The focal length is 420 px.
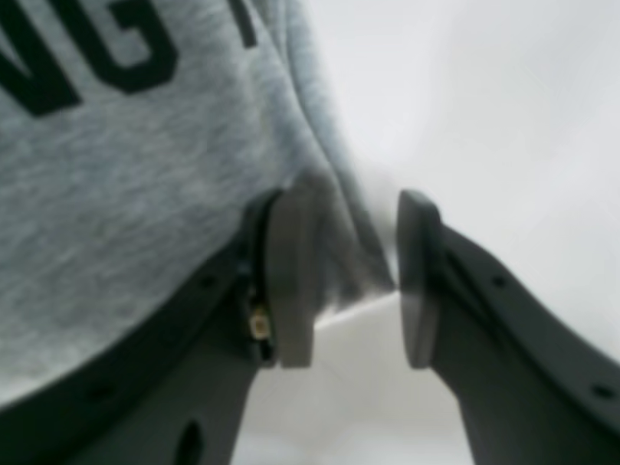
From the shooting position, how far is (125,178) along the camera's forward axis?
108mm

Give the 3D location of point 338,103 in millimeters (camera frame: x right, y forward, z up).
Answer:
(8, 112, 34)

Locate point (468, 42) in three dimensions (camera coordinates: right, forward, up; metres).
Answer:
(0.043, 0.111, 0.052)

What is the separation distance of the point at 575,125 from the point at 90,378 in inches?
4.64

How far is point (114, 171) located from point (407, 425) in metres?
0.096

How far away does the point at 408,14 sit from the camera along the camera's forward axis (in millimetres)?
116

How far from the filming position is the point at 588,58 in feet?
0.340

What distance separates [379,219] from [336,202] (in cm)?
1.2

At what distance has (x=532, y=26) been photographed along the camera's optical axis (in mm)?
108

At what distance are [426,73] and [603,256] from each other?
66mm

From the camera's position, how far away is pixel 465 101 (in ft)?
0.360

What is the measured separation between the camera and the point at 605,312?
94mm

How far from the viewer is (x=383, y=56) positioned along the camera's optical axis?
0.116 metres

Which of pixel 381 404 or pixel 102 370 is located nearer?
pixel 102 370

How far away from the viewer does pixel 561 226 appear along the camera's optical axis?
0.100 metres

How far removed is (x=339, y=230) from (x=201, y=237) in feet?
0.113

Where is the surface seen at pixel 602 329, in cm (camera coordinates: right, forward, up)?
(7.1, 9.4, -2.4)

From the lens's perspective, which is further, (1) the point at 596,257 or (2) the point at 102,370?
(1) the point at 596,257

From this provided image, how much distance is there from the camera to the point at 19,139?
0.108m

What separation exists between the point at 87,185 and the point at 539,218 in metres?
0.112
